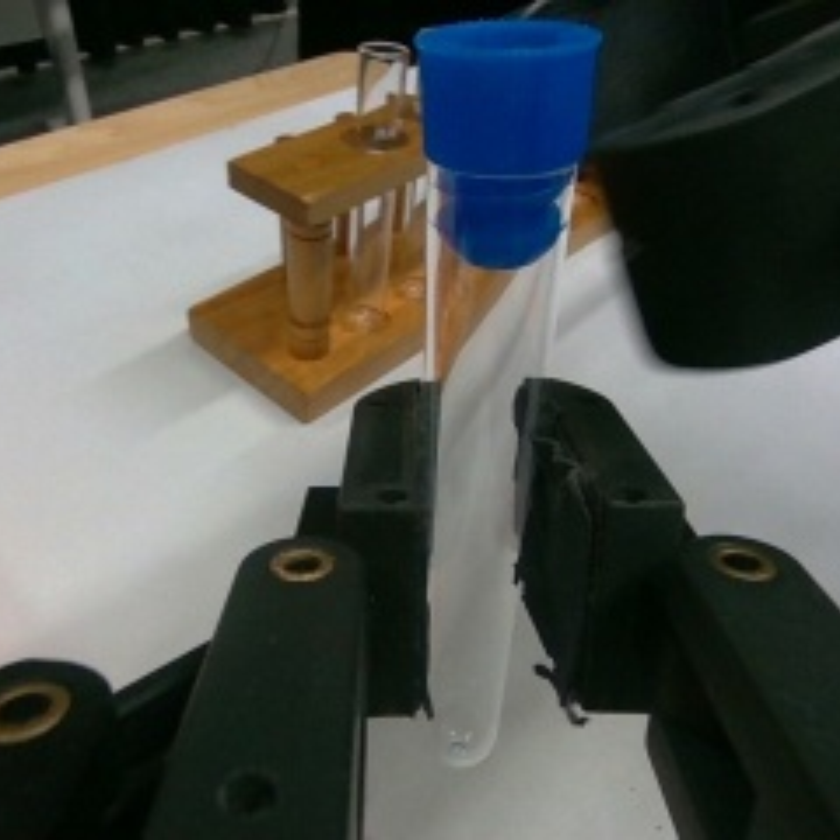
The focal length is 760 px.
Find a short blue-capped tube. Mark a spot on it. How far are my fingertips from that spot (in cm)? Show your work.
Where the fingertips would meet: pixel (476, 465), depth ≈ 11.2 cm
Short blue-capped tube: pixel (505, 68), depth ≈ 5.3 cm
Ahead = object depth − fingertip depth = 5.3 − 11.2 = -5.9 cm
Right of the fingertips ≈ -0.4 cm
Down from the fingertips ≈ -3.1 cm
Distance = √(ahead² + right² + down²) = √((-5.9)² + (-0.4)² + (-3.1)²) = 6.7 cm
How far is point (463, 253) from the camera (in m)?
0.063
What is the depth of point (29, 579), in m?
0.215
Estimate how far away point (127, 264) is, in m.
0.332
